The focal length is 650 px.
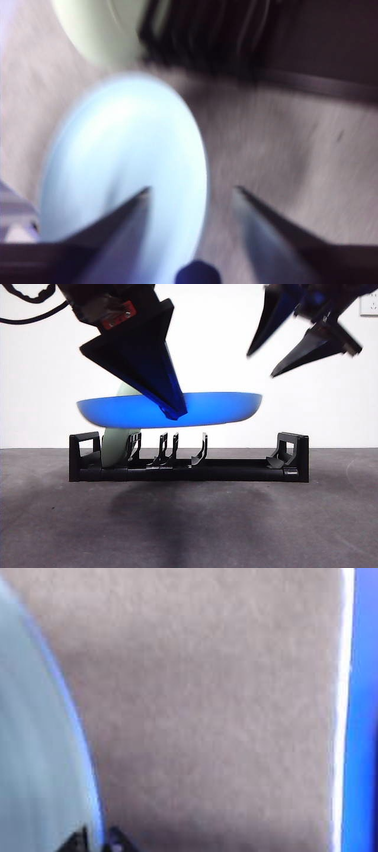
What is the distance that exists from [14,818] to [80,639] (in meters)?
0.12

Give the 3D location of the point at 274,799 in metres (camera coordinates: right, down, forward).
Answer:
(0.030, 0.032, 0.239)

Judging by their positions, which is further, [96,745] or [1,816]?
[96,745]

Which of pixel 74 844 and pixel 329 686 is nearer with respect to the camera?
pixel 74 844

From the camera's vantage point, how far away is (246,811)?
0.24 metres

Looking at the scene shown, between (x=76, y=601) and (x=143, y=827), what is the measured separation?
96 mm

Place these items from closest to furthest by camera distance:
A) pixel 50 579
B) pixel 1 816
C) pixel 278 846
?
1. pixel 1 816
2. pixel 278 846
3. pixel 50 579

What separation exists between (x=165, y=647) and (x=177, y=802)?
60 millimetres

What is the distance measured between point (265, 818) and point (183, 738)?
1.65 inches

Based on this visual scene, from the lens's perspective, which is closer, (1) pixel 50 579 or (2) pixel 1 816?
(2) pixel 1 816

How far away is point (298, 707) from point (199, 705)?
3.6cm

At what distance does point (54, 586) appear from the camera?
267 millimetres

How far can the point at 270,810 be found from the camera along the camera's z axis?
0.24m

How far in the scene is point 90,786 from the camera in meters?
0.14

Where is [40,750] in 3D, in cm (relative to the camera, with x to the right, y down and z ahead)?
(-3.6, 1.0, 15.5)

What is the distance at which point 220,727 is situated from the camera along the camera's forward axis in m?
0.25

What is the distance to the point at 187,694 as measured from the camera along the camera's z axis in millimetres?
250

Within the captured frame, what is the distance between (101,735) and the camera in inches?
10.04

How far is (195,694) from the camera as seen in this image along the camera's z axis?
0.817ft

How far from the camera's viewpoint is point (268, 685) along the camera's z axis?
244 mm

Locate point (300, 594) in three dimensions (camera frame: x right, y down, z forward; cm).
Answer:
(4.0, -4.2, 24.6)

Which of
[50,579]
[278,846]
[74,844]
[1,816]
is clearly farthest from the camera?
[50,579]

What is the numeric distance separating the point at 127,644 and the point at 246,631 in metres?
0.05
